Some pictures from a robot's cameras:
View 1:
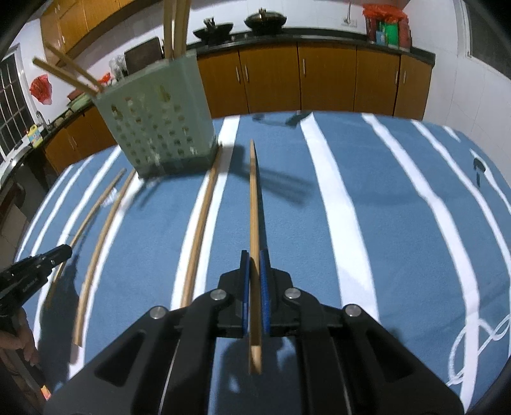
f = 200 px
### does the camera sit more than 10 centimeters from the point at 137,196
Yep

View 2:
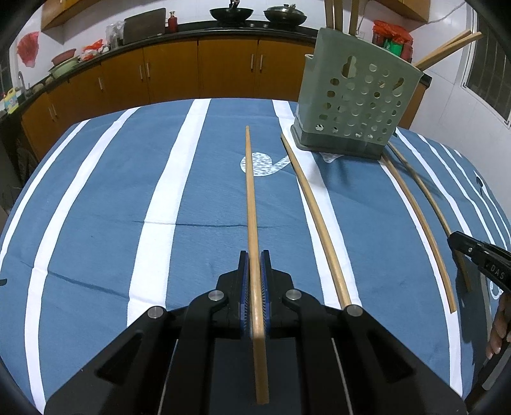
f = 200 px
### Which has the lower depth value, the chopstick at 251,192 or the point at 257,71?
The chopstick at 251,192

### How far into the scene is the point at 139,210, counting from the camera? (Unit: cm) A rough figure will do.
15 centimeters

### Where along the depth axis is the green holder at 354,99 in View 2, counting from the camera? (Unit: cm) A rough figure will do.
16 centimeters

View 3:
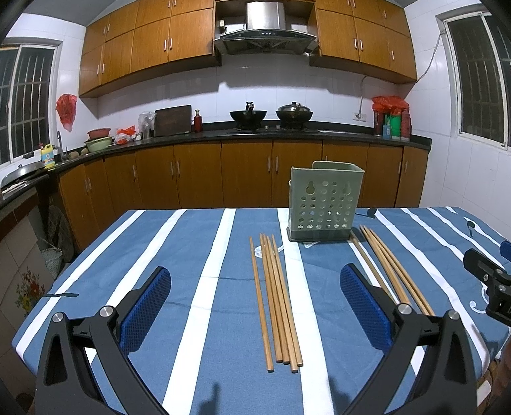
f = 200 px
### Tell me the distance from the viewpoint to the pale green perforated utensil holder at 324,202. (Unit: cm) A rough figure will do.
35 centimeters

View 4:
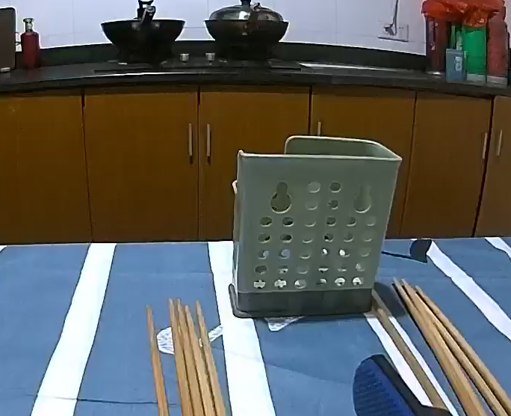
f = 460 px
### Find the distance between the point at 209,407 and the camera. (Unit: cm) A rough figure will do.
28 centimeters

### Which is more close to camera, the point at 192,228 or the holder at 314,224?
The holder at 314,224

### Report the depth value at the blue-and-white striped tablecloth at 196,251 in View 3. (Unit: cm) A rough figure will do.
36 centimeters

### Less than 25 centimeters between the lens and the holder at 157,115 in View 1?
Yep

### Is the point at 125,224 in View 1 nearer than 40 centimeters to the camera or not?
Yep

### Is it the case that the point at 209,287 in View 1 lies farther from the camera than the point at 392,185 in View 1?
Nope

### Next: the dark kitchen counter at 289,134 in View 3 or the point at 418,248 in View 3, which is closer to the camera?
The point at 418,248 in View 3

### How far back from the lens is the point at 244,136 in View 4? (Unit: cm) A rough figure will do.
154 centimeters

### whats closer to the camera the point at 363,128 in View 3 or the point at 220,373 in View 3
The point at 220,373 in View 3

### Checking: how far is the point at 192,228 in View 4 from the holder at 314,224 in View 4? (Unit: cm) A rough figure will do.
128 centimeters

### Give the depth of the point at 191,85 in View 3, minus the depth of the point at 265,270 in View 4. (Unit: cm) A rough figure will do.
136 centimeters

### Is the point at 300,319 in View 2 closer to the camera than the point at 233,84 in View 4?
Yep

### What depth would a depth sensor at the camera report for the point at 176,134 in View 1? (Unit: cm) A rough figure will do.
20 centimeters

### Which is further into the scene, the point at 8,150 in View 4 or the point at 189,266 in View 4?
The point at 8,150 in View 4

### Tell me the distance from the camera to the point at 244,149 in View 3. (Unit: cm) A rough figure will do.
145 centimeters

